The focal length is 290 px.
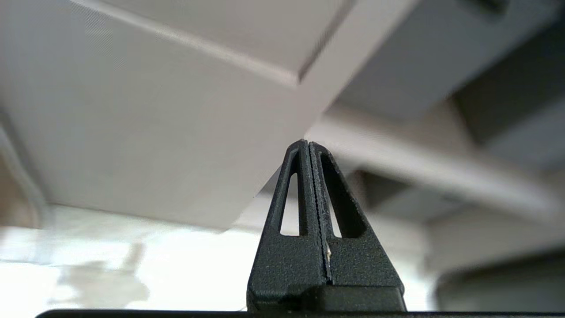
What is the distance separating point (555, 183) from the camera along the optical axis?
0.709 m

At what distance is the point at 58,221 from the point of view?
24.28 inches

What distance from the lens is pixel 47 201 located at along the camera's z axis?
0.542m

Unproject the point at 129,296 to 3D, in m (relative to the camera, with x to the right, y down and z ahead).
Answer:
(-0.341, 0.300, 0.626)

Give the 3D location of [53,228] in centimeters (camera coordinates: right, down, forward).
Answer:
(-51.1, 14.9, 62.6)

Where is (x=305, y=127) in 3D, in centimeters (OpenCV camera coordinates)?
(3.1, -4.8, 39.7)

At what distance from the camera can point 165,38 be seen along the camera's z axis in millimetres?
282

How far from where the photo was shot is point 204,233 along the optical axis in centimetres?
75.3

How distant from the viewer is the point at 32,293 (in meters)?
0.557

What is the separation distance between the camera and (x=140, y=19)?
0.270 metres

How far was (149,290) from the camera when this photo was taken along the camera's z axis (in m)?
0.642

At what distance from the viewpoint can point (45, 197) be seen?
52.8 cm
